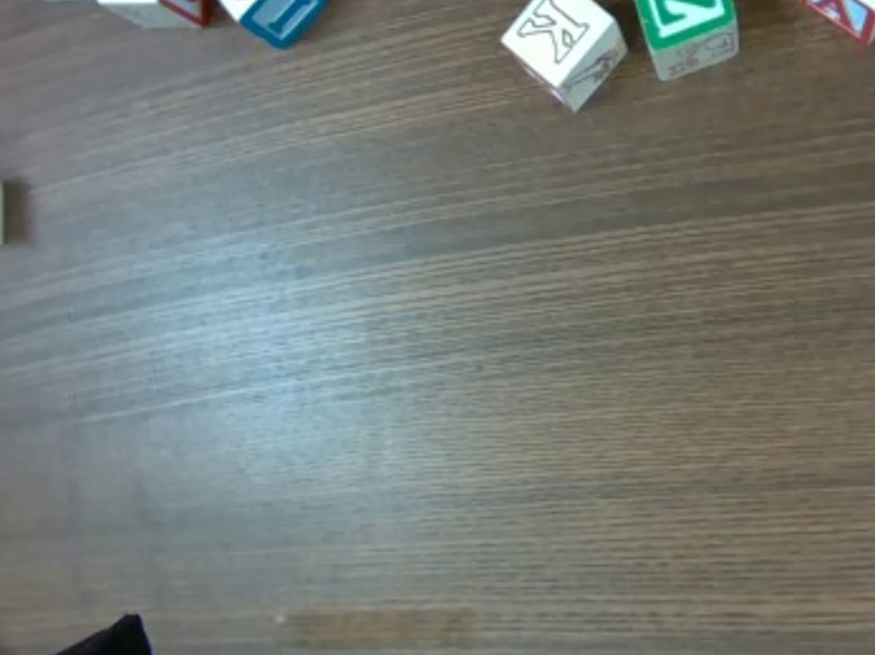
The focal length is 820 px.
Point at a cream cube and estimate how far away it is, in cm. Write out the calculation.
Position in the image: (566, 44)
Endpoints: (527, 8), (606, 76)
Span in pixels = √((606 − 527)² + (76 − 8)²) = 104 px
Physical span ≈ 3.6 cm
Depth = focal length × physical span / span in pixels = 820 × 3.6 / 104 = 28.4 cm
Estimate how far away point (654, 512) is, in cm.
30.4
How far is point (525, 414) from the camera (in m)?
0.316
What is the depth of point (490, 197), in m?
0.318
